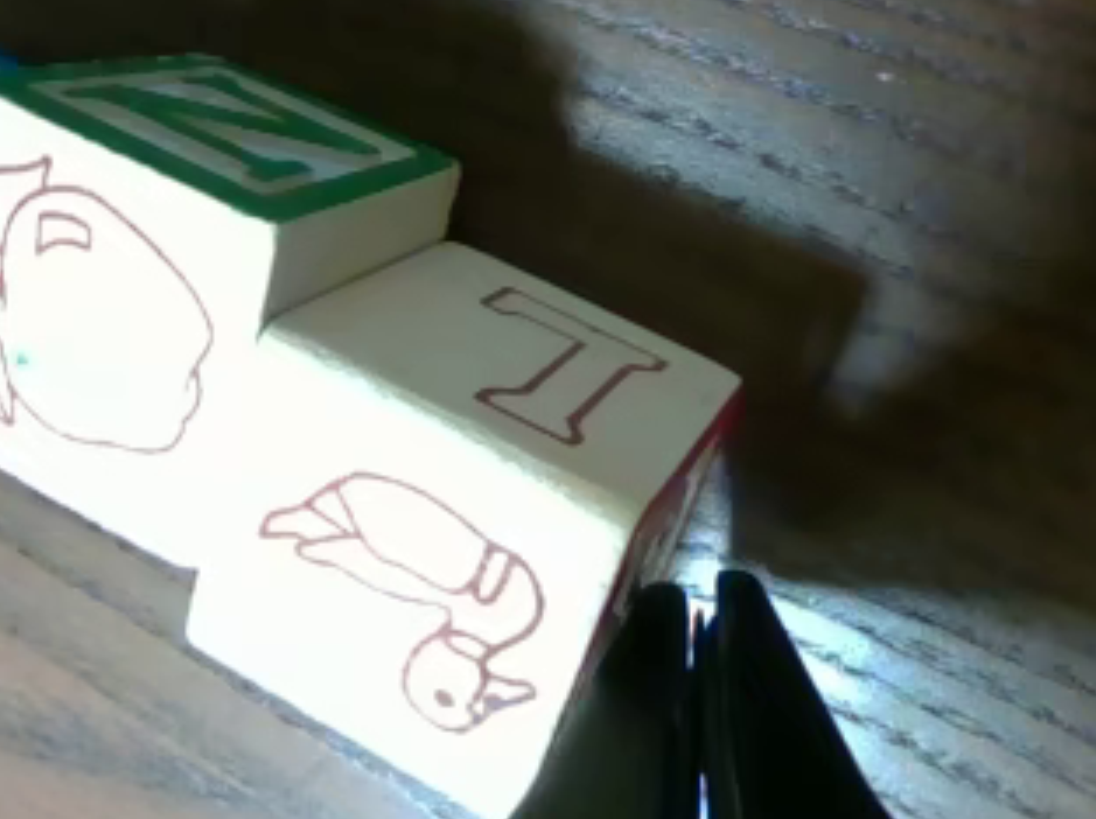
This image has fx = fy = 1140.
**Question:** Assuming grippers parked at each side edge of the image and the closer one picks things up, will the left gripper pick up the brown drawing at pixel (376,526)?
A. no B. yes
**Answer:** B

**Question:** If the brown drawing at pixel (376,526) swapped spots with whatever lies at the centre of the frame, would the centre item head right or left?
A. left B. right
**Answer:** A

